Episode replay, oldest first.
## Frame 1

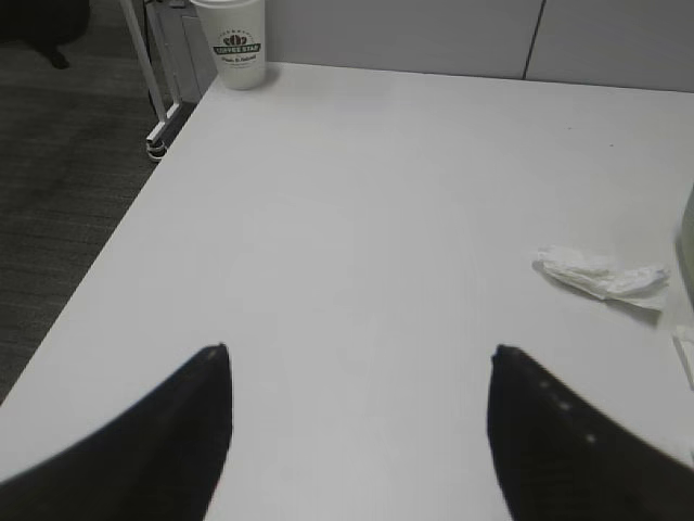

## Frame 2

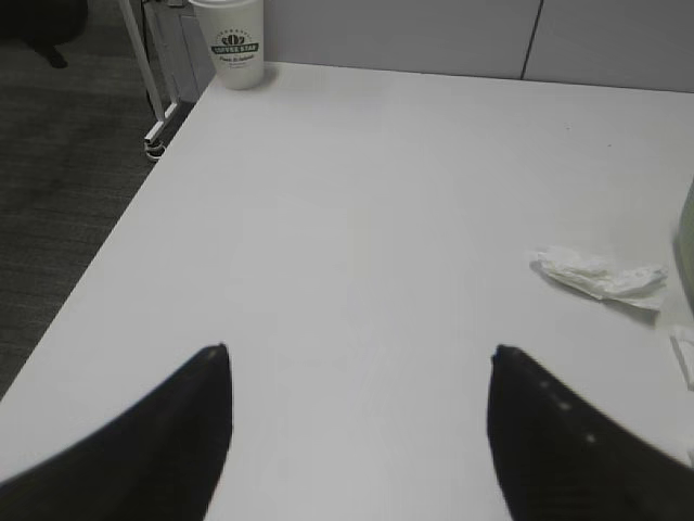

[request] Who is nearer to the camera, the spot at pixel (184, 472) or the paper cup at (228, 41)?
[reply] That's the spot at pixel (184, 472).
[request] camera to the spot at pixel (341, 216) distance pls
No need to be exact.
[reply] It's 20 in away.
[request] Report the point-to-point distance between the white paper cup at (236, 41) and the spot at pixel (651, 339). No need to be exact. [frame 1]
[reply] It comes to 20 in.
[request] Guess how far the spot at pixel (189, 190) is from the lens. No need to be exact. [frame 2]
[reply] Somewhere near 21 in.
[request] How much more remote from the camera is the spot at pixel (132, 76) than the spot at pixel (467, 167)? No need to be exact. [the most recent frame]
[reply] 50 in more distance.
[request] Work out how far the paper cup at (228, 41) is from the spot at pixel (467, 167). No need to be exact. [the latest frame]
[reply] That's roughly 12 in.
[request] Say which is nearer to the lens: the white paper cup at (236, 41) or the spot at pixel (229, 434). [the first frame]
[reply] The spot at pixel (229, 434) is closer.
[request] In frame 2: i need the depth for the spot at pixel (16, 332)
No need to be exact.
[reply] About 45 in.
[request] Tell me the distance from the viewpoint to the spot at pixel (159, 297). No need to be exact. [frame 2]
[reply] Its depth is about 17 in.
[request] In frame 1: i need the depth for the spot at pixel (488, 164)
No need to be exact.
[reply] Maybe 22 in.
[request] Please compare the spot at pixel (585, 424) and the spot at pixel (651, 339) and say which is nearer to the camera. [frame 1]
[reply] The spot at pixel (585, 424) is closer to the camera.
